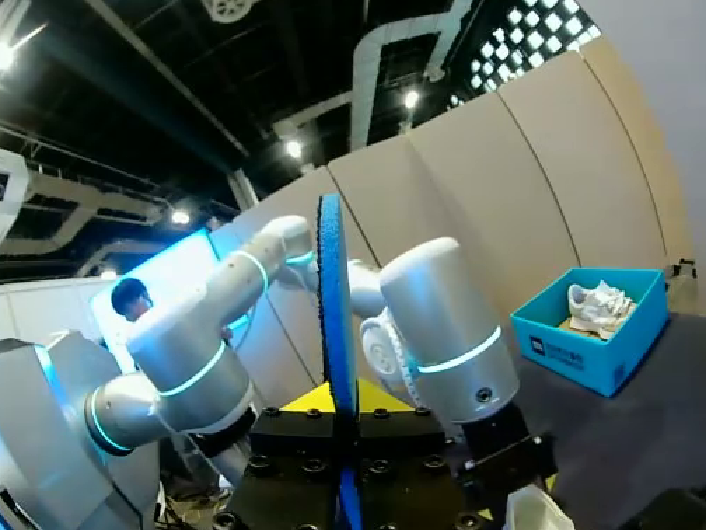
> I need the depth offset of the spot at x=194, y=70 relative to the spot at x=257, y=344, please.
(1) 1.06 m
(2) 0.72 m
1
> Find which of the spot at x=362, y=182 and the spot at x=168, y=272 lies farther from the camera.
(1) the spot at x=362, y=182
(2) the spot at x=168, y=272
1
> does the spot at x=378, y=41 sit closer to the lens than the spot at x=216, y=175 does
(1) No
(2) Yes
2
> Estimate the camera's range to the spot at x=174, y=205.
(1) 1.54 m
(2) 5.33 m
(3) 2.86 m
2
